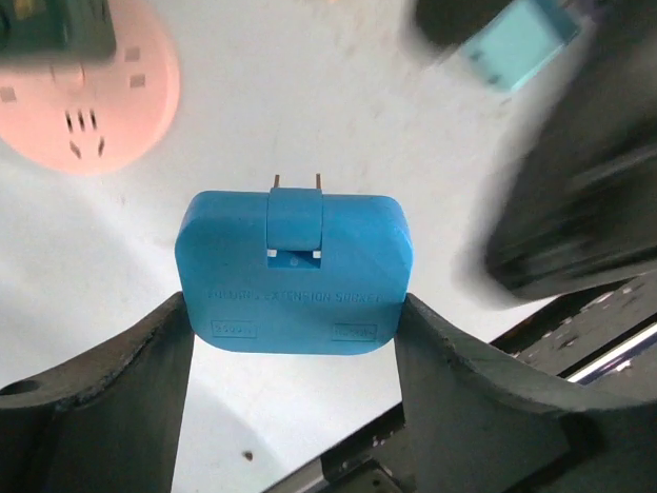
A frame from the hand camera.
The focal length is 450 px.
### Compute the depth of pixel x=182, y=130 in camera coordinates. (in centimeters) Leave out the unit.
26.3

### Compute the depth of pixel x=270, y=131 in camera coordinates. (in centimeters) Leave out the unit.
27.0

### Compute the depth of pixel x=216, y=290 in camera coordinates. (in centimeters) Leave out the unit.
12.6

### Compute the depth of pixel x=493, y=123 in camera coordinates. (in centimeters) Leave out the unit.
28.7

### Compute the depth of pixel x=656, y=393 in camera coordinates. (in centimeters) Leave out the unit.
37.5

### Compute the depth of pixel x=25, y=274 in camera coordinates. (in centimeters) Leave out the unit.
28.0

